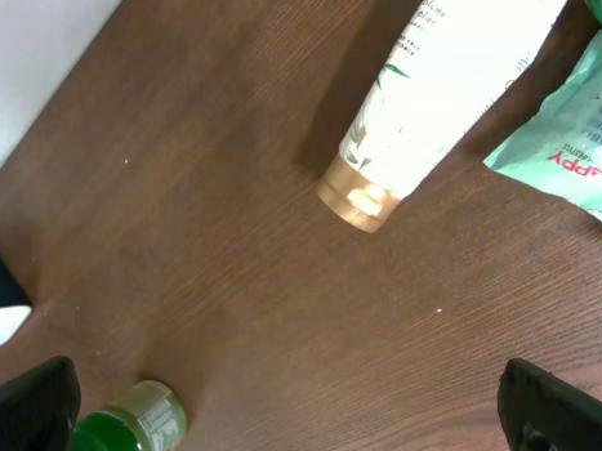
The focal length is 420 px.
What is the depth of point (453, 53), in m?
0.21
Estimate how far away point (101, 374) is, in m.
0.41
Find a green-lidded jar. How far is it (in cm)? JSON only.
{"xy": [134, 429], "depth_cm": 32.1}
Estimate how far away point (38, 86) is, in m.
0.38
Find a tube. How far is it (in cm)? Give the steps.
Position in the image: (472, 38)
Edges: (386, 63), (474, 121)
Size in the image = sqrt((474 - 386)^2 + (121 - 63)^2) = 105 px
Real size: about 5.7 cm
Depth = focal length * real size / size in the image = 420 * 5.7 / 105 = 22.8 cm
